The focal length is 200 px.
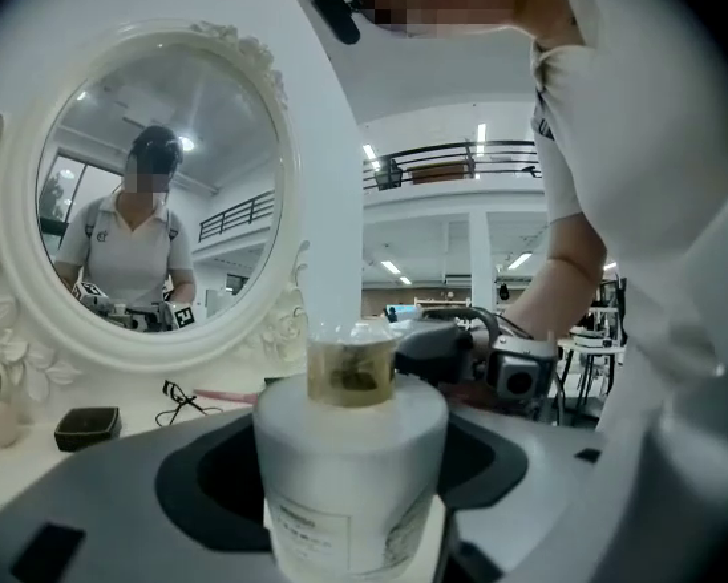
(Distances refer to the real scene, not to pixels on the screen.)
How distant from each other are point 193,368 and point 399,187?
338.9 cm

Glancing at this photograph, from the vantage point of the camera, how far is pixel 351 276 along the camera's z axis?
0.850m

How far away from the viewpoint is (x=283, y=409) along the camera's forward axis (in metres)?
0.070

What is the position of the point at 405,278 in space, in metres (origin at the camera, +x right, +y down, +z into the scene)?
(1.226, -0.392, 5.840)

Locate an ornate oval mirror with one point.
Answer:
(142, 189)

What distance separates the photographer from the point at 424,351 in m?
0.104

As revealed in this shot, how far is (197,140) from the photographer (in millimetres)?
2977

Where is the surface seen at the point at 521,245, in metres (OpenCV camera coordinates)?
(3.324, -1.006, 3.674)

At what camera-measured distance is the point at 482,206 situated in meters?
2.500

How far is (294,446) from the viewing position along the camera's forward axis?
5.6cm

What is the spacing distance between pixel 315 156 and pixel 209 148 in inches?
207.18

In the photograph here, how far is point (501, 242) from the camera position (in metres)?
3.677

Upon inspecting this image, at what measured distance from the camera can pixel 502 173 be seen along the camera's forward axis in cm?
277.6

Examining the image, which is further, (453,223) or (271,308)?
(453,223)

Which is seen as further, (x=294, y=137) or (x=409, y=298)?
(x=409, y=298)

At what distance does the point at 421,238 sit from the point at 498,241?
156.9 cm

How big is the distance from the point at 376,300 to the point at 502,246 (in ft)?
11.812

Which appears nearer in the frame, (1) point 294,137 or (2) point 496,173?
(1) point 294,137
